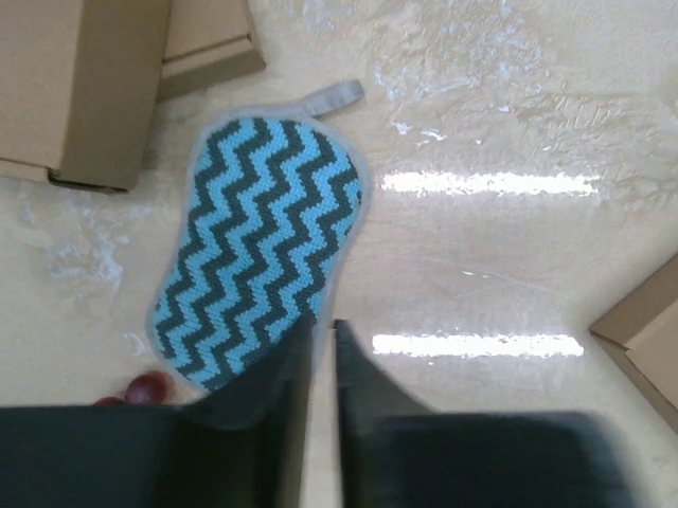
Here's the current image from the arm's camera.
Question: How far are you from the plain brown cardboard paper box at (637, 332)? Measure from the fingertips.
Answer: roughly 159 mm

